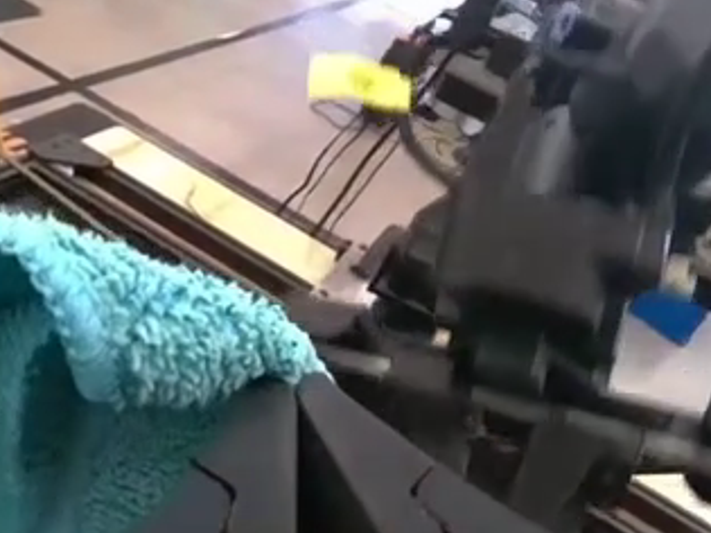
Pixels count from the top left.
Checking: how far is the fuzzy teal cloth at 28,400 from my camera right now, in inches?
4 inches
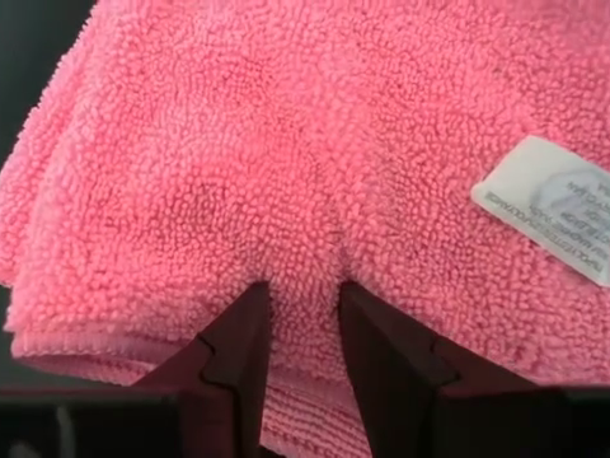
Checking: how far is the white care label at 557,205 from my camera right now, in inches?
4 inches
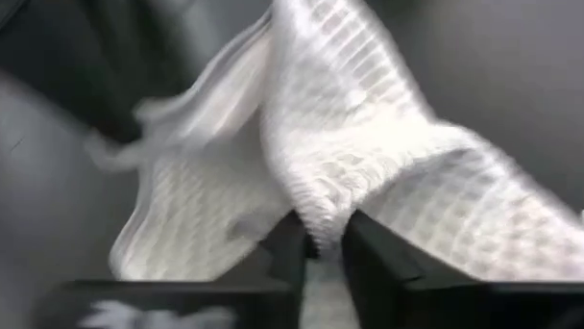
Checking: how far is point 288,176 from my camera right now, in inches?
4 inches
